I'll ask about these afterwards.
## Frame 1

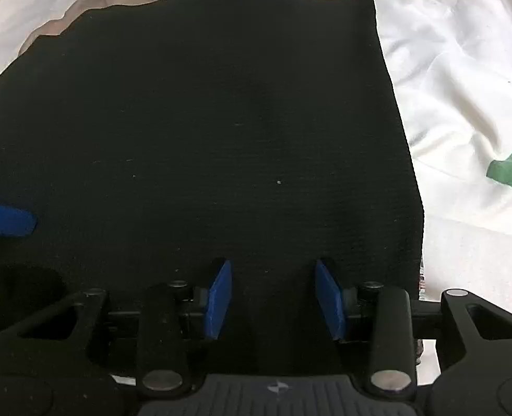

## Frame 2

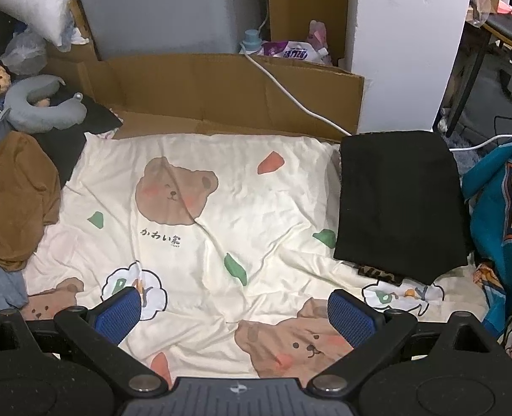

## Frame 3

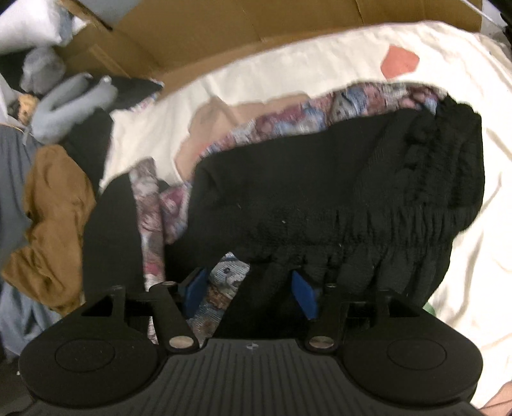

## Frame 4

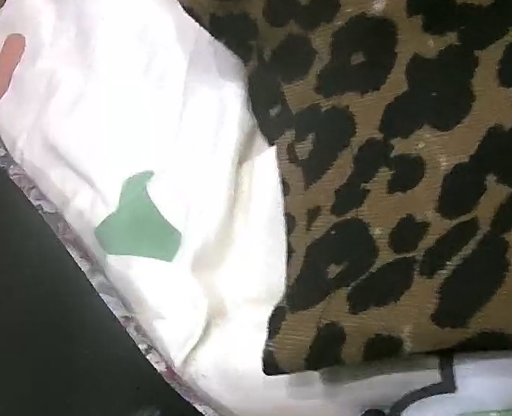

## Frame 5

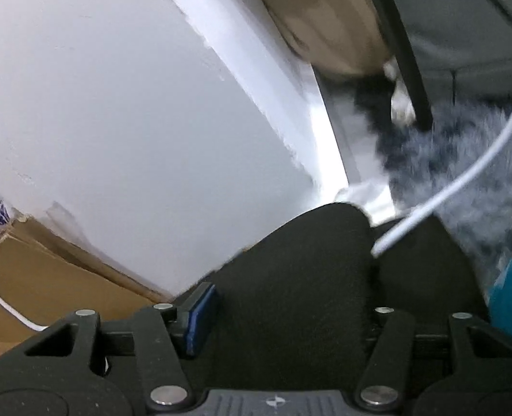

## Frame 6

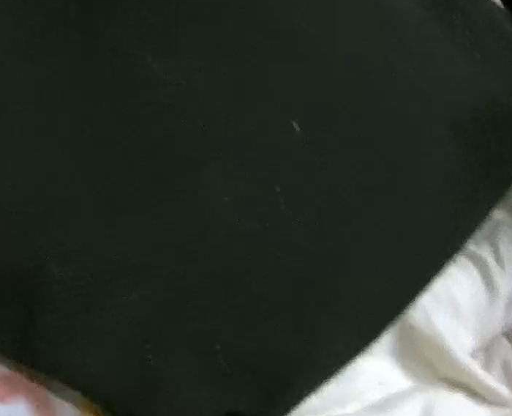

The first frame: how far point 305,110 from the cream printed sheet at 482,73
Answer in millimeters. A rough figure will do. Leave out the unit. 139
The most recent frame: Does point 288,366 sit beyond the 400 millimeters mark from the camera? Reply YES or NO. NO
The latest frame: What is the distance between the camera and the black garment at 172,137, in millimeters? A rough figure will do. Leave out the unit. 183
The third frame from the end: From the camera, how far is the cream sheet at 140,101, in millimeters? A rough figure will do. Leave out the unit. 253
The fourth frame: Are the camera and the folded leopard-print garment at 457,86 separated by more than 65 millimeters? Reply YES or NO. YES
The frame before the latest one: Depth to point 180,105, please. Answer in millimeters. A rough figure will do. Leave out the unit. 195
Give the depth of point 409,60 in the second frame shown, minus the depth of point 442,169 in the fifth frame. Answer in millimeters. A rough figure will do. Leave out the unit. 251
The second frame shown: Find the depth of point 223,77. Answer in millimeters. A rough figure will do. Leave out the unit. 785
